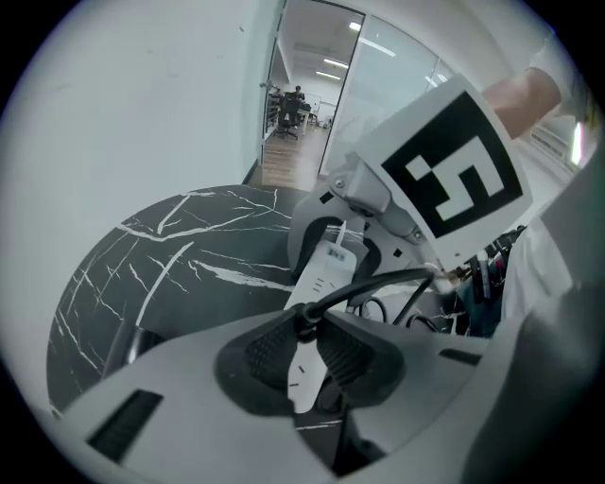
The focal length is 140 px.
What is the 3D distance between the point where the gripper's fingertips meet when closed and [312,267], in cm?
6.5

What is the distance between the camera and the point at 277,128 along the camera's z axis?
3164mm

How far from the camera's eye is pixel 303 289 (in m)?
0.153

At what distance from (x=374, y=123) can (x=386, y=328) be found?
7.832 feet

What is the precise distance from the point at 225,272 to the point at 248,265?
0.105ft

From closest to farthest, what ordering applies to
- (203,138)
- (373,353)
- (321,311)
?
(373,353) < (321,311) < (203,138)

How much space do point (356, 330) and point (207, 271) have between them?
18.6 cm

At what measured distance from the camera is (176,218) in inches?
8.30

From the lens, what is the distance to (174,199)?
0.241 metres

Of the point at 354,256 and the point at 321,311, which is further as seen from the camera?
the point at 354,256

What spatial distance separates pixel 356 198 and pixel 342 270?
0.373 ft

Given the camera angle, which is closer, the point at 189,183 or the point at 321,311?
the point at 321,311

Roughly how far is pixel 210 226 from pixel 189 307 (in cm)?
13.5

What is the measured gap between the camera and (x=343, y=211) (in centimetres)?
12.1

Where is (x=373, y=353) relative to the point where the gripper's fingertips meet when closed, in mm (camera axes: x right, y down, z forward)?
(24, -3, -59)

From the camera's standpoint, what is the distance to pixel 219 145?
0.714m

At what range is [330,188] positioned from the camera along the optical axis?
115 mm

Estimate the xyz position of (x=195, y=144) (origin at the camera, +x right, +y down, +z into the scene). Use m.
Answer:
(-0.494, -0.458, 0.485)

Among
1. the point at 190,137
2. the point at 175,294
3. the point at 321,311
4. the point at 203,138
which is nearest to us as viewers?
the point at 321,311

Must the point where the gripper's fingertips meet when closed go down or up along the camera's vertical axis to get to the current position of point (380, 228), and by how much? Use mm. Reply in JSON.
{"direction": "up", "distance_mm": 66}

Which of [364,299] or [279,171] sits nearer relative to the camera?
[364,299]

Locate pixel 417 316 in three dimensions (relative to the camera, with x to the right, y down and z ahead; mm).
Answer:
(184, 117, 177)

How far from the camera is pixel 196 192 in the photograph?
26.7 cm

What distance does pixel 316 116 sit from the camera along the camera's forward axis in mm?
3384

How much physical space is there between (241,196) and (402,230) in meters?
0.291

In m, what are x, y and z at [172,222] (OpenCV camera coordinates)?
(-0.235, -0.038, 0.204)

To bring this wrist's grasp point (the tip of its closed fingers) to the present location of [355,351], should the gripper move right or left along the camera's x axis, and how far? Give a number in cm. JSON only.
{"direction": "right", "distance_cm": 2.0}
